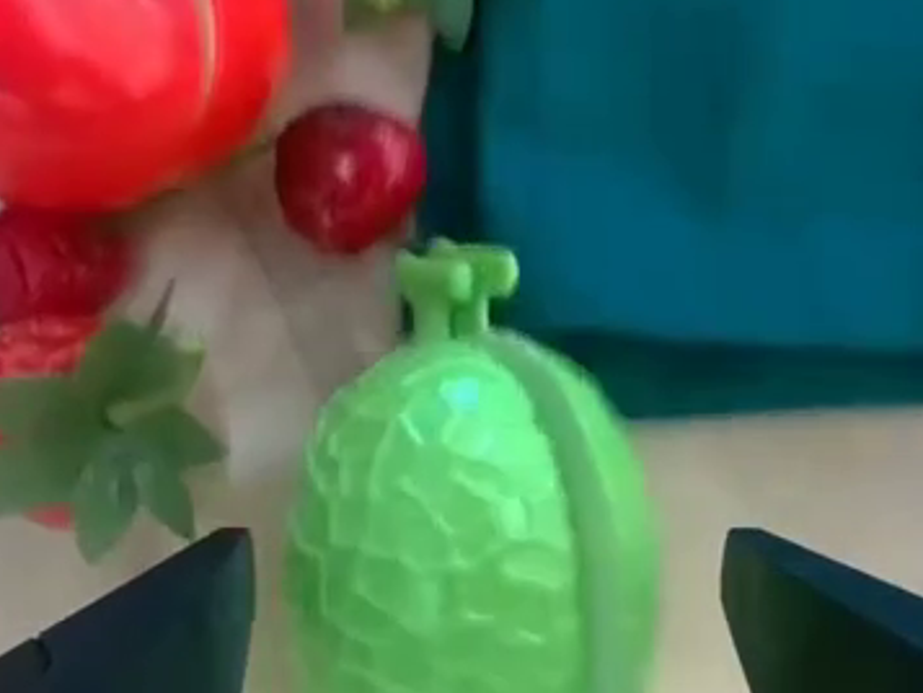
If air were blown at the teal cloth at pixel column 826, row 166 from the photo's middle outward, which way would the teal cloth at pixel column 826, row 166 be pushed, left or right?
right
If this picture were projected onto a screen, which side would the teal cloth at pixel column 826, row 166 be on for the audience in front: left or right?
right
